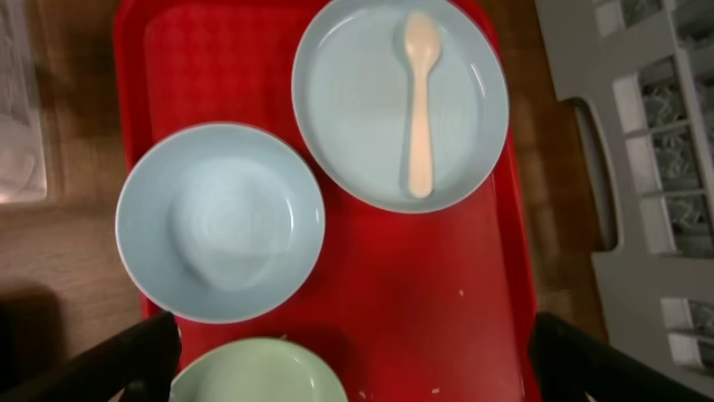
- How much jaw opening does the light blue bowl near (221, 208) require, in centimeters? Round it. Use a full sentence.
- The real-world width of the light blue bowl near (221, 208) is close to 12 centimeters.
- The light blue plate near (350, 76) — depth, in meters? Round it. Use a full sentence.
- The range from the camera to the light blue plate near (350, 76) is 0.29 meters.
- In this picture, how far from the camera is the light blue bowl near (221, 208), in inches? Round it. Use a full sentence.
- The light blue bowl near (221, 208) has a depth from the camera of 10 inches.
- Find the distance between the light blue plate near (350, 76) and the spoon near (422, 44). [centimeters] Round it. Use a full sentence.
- The straight-line distance between the light blue plate near (350, 76) and the spoon near (422, 44) is 7 centimeters.
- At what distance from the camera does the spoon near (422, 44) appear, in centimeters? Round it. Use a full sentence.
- From the viewpoint of this photo, the spoon near (422, 44) is 31 centimeters away.
